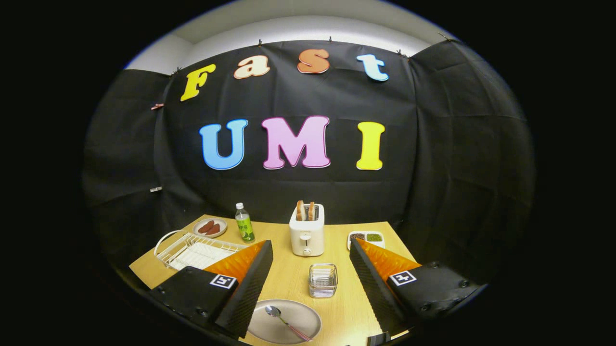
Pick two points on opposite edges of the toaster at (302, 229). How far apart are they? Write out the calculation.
True size ~ 11.2 cm
Opposite edges: (289, 229), (323, 229)
Size in pixels = 323 - 289 = 34 px
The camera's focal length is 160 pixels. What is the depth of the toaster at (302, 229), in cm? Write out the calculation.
Distance from the camera = focal length * true size / size in pixels = 160 * 11.2 / 34 = 52.7 cm
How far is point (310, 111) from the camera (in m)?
0.752
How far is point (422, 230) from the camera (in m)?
0.797
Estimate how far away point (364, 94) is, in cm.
74.0
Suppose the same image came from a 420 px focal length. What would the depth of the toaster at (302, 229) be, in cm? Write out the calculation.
Distance from the camera = focal length * true size / size in pixels = 420 * 11.2 / 34 = 138.4 cm
